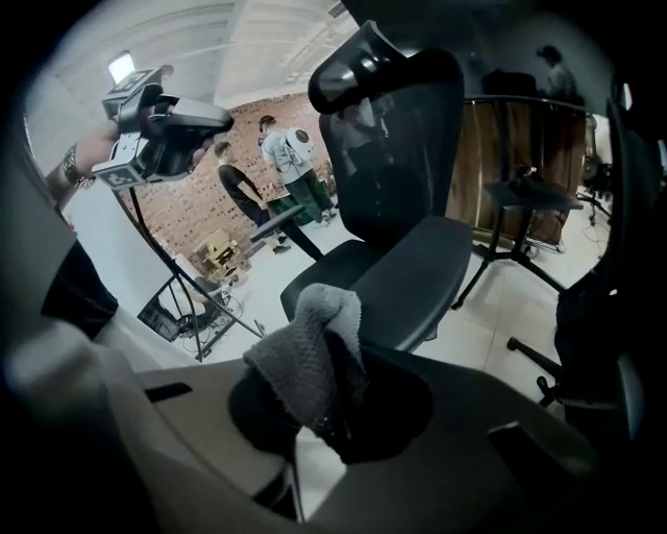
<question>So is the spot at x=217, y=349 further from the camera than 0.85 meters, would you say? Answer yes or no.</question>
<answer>Yes.</answer>
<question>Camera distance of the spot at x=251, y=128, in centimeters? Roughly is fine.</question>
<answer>Close to 215 centimeters.</answer>
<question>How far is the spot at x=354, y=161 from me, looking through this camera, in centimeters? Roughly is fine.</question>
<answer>Approximately 48 centimeters.</answer>
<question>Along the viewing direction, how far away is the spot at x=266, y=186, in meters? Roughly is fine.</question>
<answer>The spot at x=266, y=186 sits about 2.61 meters away.</answer>
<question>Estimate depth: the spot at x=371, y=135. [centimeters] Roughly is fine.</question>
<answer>Its depth is about 38 centimeters.</answer>
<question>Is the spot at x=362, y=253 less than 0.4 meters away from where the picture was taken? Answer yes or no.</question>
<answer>No.</answer>
